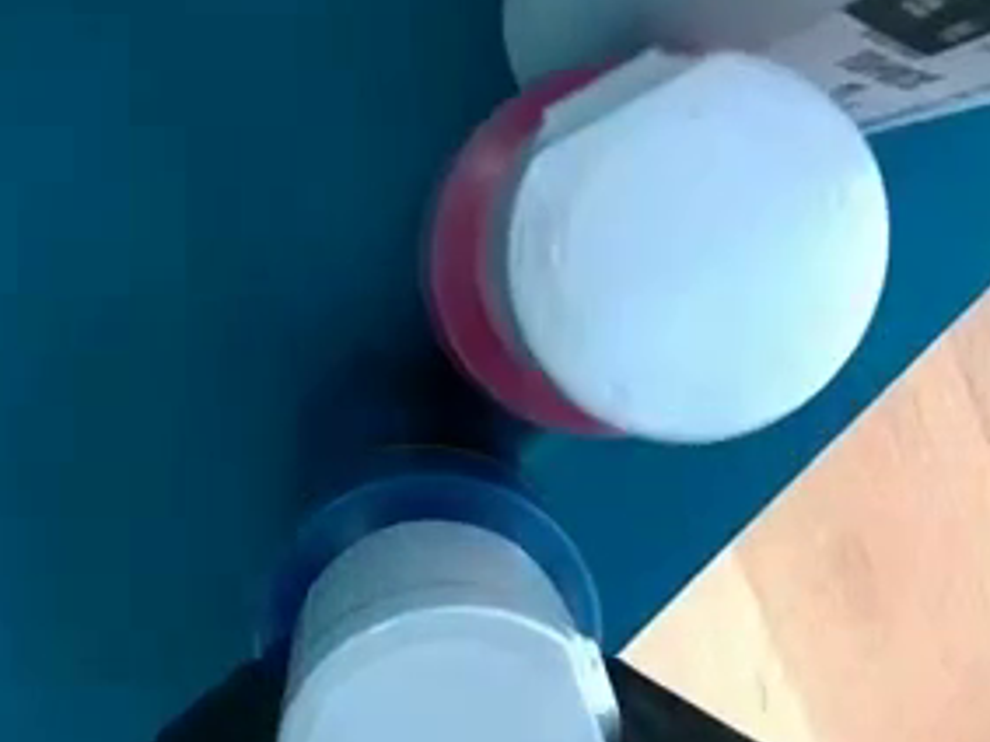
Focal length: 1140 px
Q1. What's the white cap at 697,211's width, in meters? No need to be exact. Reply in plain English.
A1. The physical width of the white cap at 697,211 comes out to 0.03 m.

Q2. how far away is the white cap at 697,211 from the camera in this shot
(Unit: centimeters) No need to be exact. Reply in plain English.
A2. Along the camera's viewing axis, the white cap at 697,211 is 8 cm out.

